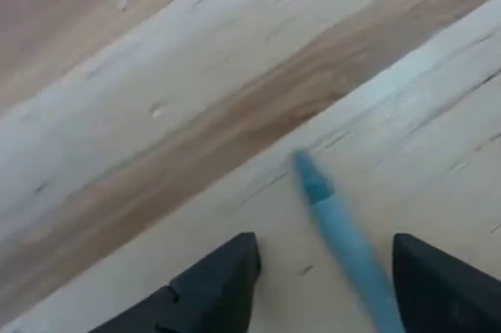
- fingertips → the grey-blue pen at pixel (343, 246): 0.6 centimeters
